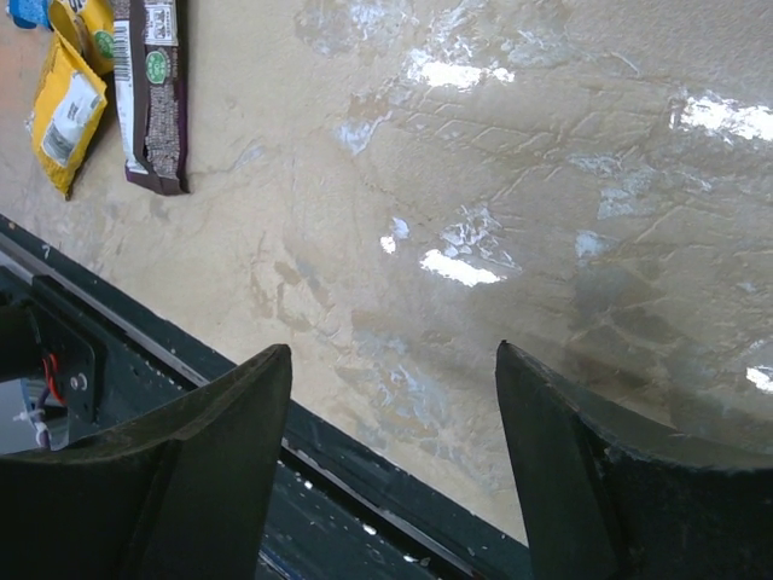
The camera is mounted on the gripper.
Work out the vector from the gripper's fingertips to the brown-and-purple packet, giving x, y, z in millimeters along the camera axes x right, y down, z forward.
(-137, -131, 116)
